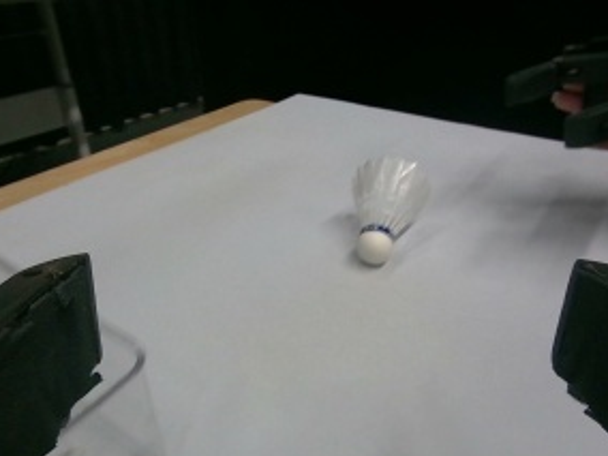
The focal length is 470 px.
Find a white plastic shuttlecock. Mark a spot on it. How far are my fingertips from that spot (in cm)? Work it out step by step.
Where the fingertips would meet: at (324, 283), depth: about 11.2 cm
White plastic shuttlecock: at (390, 189), depth: about 34.5 cm
Forward = object depth - fingertip depth = 34.5 - 11.2 = 23.3 cm
Right of the fingertips: about 7.1 cm
Down from the fingertips: about -5.6 cm
Distance = sqrt(forward^2 + right^2 + down^2) = sqrt(23.3^2 + 7.1^2 + (-5.6)^2) = 25.0 cm
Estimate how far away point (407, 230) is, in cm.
37.9
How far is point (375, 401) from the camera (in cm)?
23.7
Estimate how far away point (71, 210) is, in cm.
40.7
